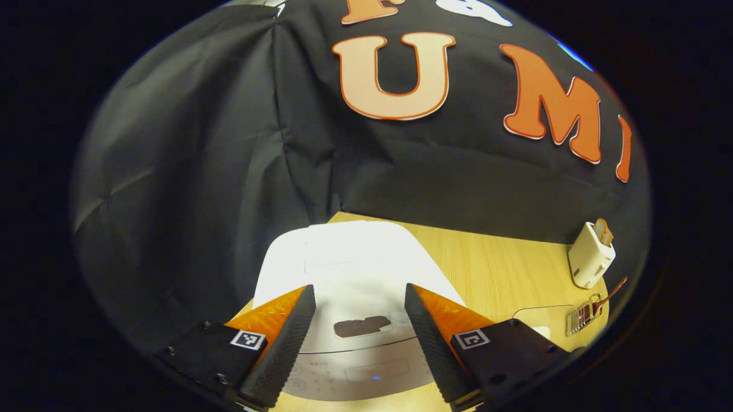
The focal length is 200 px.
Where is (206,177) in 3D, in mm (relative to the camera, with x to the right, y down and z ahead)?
(-369, -79, 336)

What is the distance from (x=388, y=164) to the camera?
35.2 cm

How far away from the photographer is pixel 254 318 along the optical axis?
0.286 feet

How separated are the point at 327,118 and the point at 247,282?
0.556 m

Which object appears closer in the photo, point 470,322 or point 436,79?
point 470,322

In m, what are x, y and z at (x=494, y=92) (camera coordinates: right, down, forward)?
(0.192, -0.191, 0.193)

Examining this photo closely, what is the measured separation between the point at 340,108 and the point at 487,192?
331 millimetres

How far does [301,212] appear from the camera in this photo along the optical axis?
0.539m

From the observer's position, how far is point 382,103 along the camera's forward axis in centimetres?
29.1

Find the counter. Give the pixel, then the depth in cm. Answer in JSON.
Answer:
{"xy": [492, 267], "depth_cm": 32.0}

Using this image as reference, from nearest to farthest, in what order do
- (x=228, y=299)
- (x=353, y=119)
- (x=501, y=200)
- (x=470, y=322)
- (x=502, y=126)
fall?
(x=470, y=322), (x=502, y=126), (x=501, y=200), (x=353, y=119), (x=228, y=299)

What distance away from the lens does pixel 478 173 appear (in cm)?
27.7

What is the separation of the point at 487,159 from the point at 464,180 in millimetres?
58

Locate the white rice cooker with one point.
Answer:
(346, 273)

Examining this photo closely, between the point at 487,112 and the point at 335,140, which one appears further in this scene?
the point at 335,140

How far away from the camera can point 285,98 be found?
1.252ft

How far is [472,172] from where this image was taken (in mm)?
282

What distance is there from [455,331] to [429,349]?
0.020m

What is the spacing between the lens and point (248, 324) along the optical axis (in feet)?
0.258
